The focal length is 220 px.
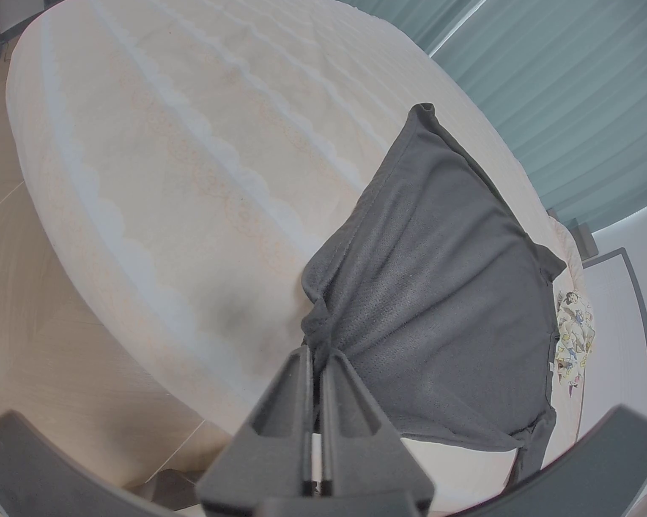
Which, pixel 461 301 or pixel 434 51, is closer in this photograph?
pixel 461 301

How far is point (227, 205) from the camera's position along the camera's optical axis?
0.368 ft

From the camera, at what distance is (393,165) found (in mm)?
193

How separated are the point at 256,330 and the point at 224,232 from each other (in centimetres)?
5.3

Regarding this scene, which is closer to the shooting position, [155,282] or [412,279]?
[155,282]

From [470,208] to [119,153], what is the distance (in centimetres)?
33.1

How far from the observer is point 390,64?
0.349 metres

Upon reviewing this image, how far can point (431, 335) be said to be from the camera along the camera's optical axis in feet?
0.495

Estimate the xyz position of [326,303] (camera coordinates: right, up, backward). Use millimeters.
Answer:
(2, -25, -122)

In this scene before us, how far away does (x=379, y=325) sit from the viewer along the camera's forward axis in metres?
0.134

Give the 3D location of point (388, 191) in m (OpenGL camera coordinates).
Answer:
(0.055, 0.055, -0.174)

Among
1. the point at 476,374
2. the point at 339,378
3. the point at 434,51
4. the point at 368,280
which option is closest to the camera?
the point at 339,378

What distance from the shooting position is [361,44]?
323 mm

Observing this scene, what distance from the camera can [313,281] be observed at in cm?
12.1

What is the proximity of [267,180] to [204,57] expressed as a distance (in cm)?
14.7

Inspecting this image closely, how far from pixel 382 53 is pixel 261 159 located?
491 millimetres

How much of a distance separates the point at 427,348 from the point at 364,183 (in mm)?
136

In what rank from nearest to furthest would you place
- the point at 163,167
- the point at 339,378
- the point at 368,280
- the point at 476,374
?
the point at 339,378
the point at 163,167
the point at 368,280
the point at 476,374

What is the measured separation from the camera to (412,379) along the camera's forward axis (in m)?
0.137

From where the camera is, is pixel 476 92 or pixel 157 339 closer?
pixel 157 339

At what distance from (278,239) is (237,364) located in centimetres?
6.9

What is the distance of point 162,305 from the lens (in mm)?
85

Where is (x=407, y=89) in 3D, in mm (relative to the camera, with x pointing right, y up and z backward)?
(162, 312, -327)
